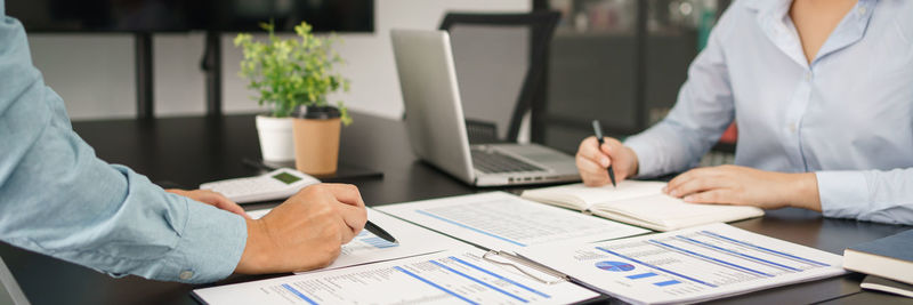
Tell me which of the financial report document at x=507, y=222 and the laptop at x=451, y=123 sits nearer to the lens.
The financial report document is closest.
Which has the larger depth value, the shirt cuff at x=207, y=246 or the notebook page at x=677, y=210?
the notebook page
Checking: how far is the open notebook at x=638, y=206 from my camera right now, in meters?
Roughly 1.29 m.
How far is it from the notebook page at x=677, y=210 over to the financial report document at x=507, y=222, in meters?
About 0.18 m, straight-line.
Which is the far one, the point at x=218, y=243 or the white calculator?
the white calculator
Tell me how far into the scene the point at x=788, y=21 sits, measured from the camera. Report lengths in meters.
1.50 m.
